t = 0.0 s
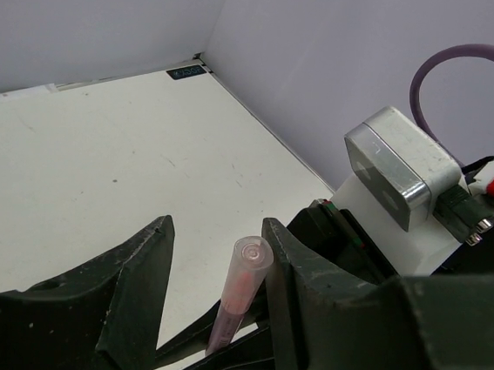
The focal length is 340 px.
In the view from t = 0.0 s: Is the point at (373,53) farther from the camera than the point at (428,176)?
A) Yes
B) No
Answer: A) Yes
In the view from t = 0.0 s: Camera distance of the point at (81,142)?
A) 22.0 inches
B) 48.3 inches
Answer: A) 22.0 inches
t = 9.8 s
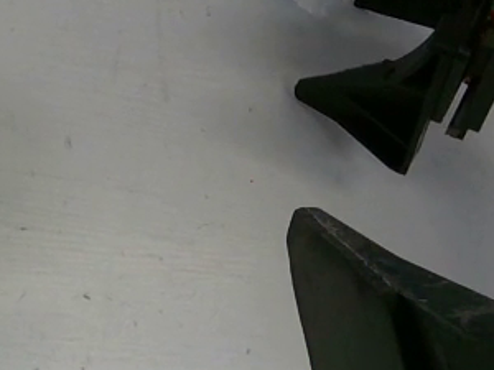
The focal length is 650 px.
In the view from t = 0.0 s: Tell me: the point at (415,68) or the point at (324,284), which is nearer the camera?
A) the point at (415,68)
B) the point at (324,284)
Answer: B) the point at (324,284)
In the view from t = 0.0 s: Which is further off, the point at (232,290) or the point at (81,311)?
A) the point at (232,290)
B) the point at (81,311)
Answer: A) the point at (232,290)
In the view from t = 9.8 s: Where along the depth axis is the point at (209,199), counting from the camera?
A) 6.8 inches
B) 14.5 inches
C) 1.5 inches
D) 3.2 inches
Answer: B) 14.5 inches
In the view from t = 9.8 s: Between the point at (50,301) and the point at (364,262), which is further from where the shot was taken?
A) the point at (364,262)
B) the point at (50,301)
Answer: B) the point at (50,301)
